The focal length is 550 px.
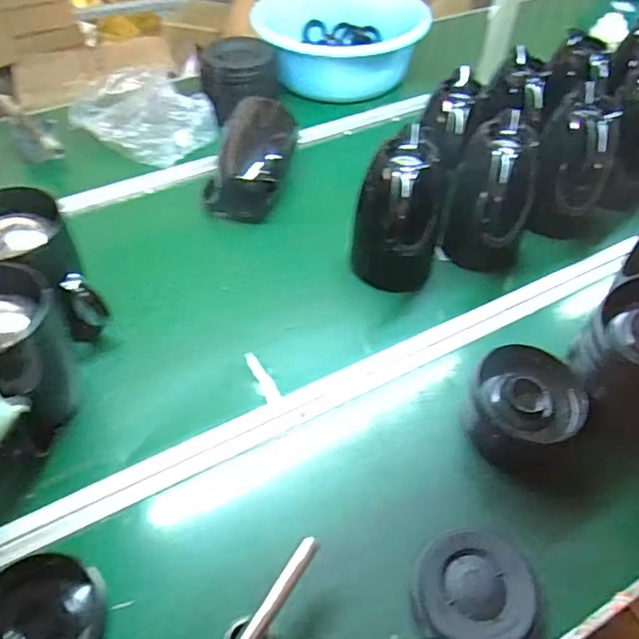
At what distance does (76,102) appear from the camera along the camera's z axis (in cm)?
110.4

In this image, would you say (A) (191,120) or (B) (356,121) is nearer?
(A) (191,120)

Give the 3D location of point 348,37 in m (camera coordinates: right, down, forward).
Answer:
(0.071, -0.696, 1.352)

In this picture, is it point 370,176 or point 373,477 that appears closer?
point 373,477

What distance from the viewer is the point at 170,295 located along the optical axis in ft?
2.799

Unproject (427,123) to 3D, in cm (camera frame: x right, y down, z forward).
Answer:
(17.0, -30.9, 86.4)

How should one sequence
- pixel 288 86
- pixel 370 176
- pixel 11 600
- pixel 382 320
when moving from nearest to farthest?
pixel 11 600 < pixel 370 176 < pixel 382 320 < pixel 288 86

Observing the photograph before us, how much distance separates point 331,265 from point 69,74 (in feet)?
3.620

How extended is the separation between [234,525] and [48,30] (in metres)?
1.611

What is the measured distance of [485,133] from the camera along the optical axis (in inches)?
29.89

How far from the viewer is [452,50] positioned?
1.151 m

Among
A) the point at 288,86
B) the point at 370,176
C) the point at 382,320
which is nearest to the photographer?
the point at 370,176

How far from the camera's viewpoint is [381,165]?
2.375 feet

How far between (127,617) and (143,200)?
672 millimetres

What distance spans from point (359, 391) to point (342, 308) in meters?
0.188

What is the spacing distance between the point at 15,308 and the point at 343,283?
1.533 ft

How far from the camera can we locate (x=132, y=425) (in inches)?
27.03

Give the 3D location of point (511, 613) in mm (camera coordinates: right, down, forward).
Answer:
(181, 277, 516)

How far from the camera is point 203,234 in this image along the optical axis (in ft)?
3.181

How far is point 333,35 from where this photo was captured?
135.4cm

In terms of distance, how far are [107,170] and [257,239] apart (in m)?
0.355

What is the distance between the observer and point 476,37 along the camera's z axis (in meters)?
1.142

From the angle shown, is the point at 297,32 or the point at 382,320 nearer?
the point at 382,320
